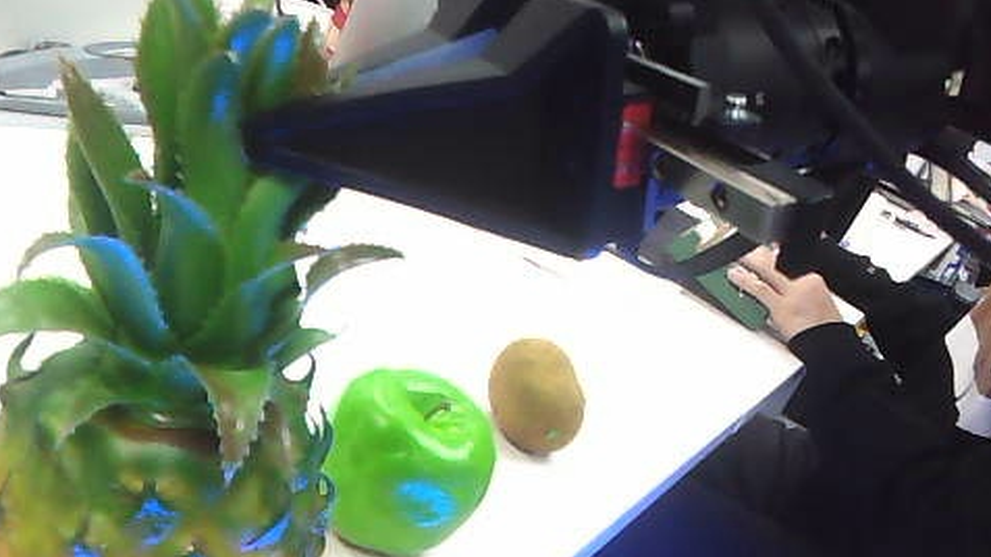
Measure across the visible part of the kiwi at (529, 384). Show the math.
Real size ≈ 6.8 cm
Edge pixels: (513, 342), (556, 450)
Size in the image = √((556 - 513)² + (450 - 342)²) = 116 px
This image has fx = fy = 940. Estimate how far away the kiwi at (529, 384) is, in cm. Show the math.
Depth = focal length · real size / size in the image = 940 · 6.8 / 116 = 55.1 cm
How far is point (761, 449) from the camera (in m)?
1.116
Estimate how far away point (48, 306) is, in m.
0.196
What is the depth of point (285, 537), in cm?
22.8
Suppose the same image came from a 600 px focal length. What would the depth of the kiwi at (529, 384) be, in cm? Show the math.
Depth = focal length · real size / size in the image = 600 · 6.8 / 116 = 35.2 cm
